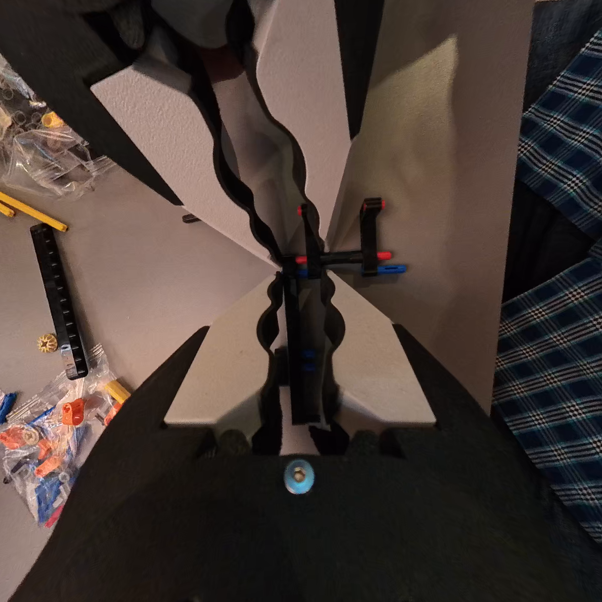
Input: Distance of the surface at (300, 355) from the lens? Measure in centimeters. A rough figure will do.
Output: 15 cm or so.
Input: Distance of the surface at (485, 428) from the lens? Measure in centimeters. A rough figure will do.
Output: 6 cm or so.
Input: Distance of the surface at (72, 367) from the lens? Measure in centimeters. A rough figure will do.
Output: 16 cm or so.
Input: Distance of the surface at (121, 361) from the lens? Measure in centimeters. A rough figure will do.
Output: 17 cm or so.
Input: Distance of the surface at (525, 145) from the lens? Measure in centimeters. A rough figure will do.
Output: 18 cm or so.
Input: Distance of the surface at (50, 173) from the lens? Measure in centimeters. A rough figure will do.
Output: 13 cm or so.
